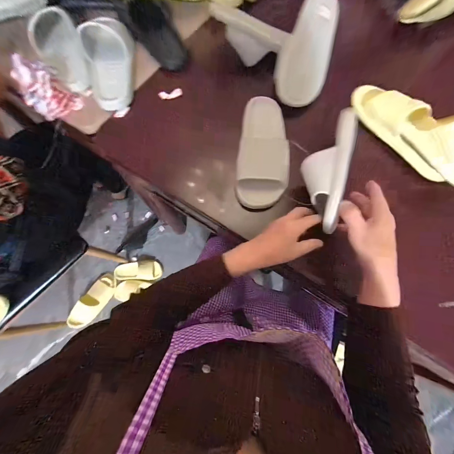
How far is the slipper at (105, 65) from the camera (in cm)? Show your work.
Edges: (101, 17), (122, 111)
True size across the view ≈ 22.8 cm
Size in the image = √((122 − 101)² + (111 − 17)²) = 96 px
Focal length ≈ 210 px
Depth = focal length × true size ÷ size in the image = 210 × 22.8 ÷ 96 = 49.9 cm
